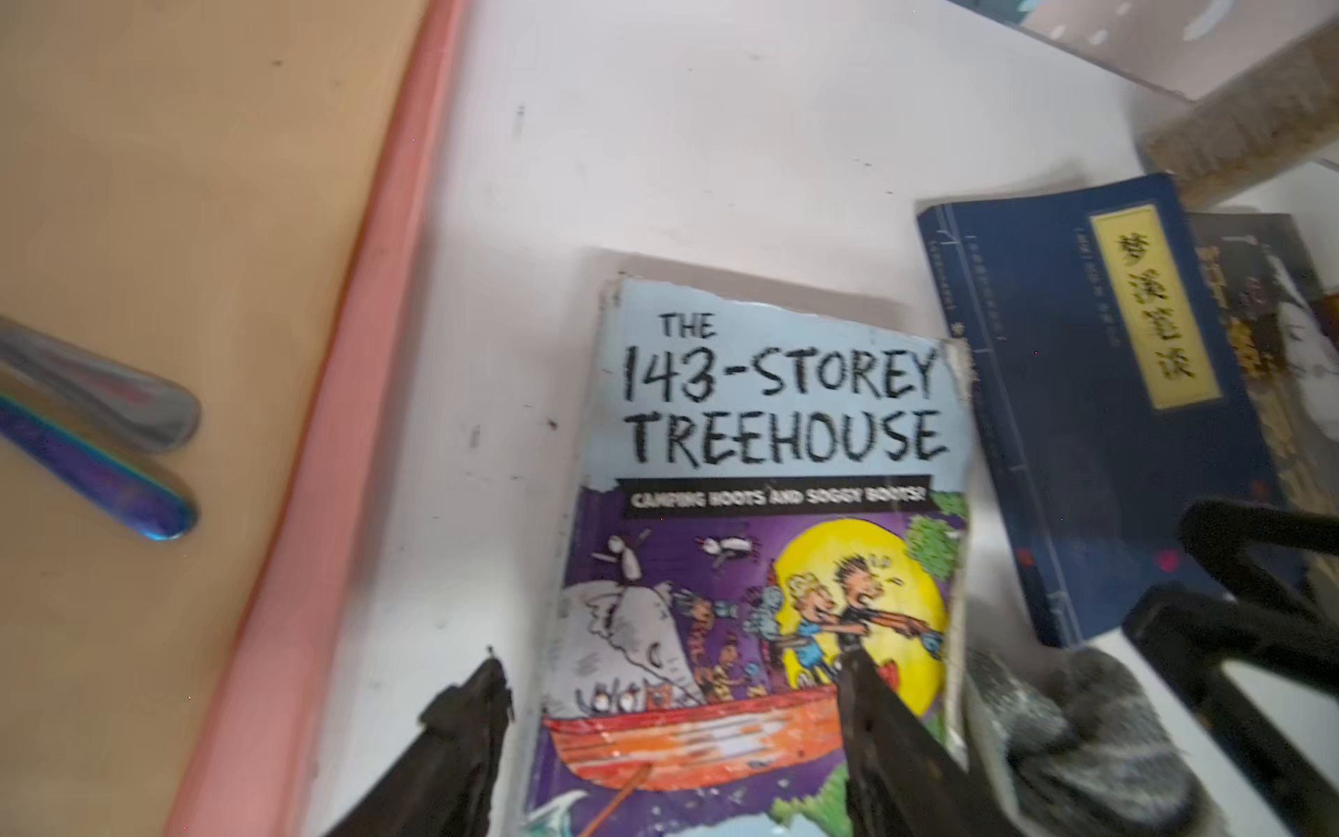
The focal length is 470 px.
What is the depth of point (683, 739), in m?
0.13
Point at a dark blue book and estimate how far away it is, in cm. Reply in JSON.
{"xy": [1118, 423], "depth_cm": 21.5}
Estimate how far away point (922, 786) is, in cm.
6.5
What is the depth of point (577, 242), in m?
0.18
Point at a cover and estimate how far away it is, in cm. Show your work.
Position in the image: (769, 530)
Edge pixels: (568, 554), (950, 602)
Span in pixels = sqrt((950 - 568)^2 + (602 - 554)^2) = 385 px
Physical span ≈ 12.5 cm
Distance from the camera = focal length * physical span / span in pixels = 470 * 12.5 / 385 = 15.3 cm
